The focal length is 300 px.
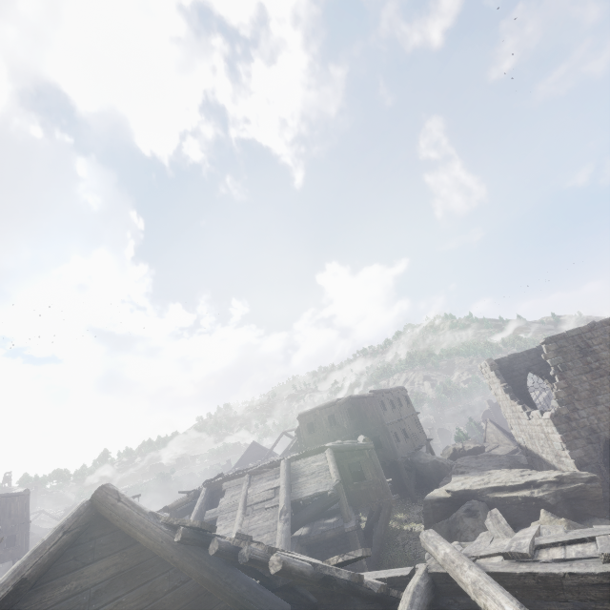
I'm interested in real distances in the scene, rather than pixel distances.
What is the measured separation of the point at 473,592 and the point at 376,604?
2.78 meters

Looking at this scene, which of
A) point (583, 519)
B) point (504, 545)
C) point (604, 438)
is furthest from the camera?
point (604, 438)

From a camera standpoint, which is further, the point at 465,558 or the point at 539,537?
the point at 539,537

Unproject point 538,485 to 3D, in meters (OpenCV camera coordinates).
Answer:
(11.50, 8.91, 15.05)

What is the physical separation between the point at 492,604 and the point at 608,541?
2951 millimetres

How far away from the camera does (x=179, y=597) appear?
6367 millimetres

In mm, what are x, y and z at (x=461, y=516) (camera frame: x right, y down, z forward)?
(7627, 10269, 14836)

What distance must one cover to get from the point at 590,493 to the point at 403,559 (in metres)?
9.22

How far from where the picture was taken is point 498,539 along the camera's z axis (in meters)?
7.29

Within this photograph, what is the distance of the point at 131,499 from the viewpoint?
19.4 ft

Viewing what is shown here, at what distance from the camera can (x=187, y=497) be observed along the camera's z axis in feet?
55.0

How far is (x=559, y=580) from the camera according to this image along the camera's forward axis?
501 centimetres

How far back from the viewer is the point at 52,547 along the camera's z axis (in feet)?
16.8

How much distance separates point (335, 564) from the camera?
4.80 meters

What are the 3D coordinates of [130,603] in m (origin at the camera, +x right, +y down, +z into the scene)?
(-3.29, 5.62, 5.73)

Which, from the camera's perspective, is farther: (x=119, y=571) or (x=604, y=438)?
(x=604, y=438)

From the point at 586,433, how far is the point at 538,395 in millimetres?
50181

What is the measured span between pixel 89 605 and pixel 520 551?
7.81 metres

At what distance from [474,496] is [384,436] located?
9850mm

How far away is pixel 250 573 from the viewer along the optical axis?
302 inches

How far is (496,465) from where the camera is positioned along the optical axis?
20.7 meters

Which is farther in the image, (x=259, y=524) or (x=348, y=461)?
(x=348, y=461)

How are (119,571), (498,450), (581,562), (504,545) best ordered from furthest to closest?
(498,450) > (504,545) > (119,571) > (581,562)
